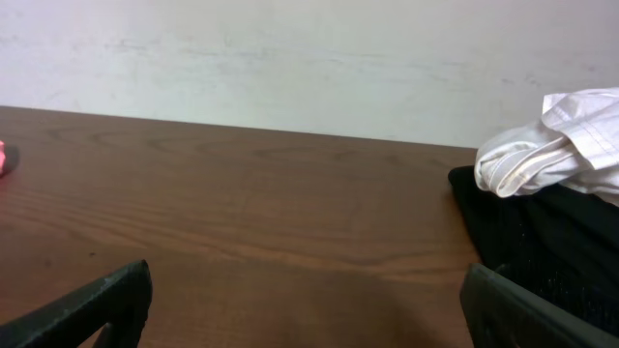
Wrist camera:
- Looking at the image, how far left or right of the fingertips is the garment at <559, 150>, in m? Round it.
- It comes to 0.22 meters right.
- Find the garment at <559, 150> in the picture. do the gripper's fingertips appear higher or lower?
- In the picture, the gripper's fingertips appear lower than the garment at <559, 150>.
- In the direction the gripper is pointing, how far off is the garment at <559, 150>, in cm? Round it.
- Approx. 19 centimeters.
